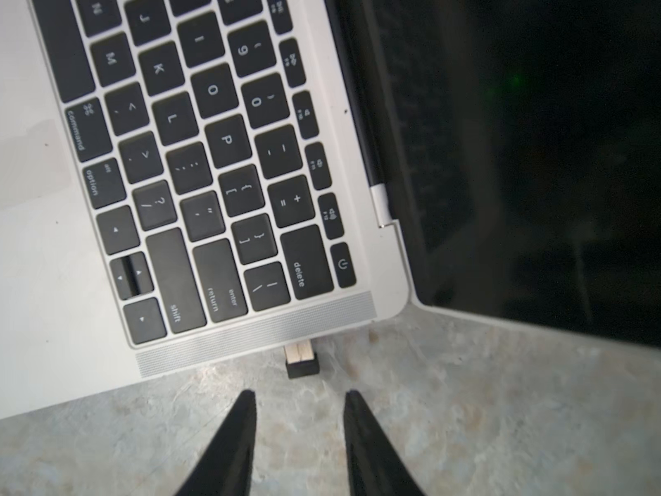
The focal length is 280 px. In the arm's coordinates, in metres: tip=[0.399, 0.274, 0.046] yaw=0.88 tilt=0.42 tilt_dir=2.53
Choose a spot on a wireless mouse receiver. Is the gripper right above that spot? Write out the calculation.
Wireless mouse receiver: at (302, 362)
Where the gripper would land: (307, 366)
Gap right in the image: about -0.002 m
Gap up in the image: about 0.002 m
Image right, in the arm's axes = (cos(yaw), sin(yaw)) = (cos(0.88), sin(0.88)) = (0.637, 0.771)
Image up, in the arm's axes = (-sin(yaw), cos(yaw)) = (-0.771, 0.637)
Move = gap right * image right + gap up * image up = -0.002 * (0.637, 0.771) + 0.002 * (-0.771, 0.637) = (-0.003, 0.000) m
Target = tip + move = (0.399, 0.274) + (-0.003, 0.000) = (0.396, 0.274) m
Distance to move = sqrt((-0.003)^2 + 0.000^2) = 0.003 m
Lined up (within 0.02 m)? 0.003 < 0.02, so yes
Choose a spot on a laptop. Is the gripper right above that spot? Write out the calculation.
Laptop: at (9, 257)
Where the gripper would land: (307, 366)
Gap right in the image: about -0.131 m
Gap up in the image: about 0.045 m
Image right, in the arm's axes = (cos(yaw), sin(yaw)) = (cos(0.88), sin(0.88)) = (0.637, 0.771)
Image up, in the arm's axes = (-sin(yaw), cos(yaw)) = (-0.771, 0.637)
Move = gap right * image right + gap up * image up = -0.131 * (0.637, 0.771) + 0.045 * (-0.771, 0.637) = (-0.118, -0.072) m
Target = tip + move = (0.399, 0.274) + (-0.118, -0.072) = (0.281, 0.202) m
Distance to move = sqrt((-0.118)^2 + (-0.072)^2) = 0.138 m
Lined up (within 0.02 m)? 0.138 >= 0.02, so no
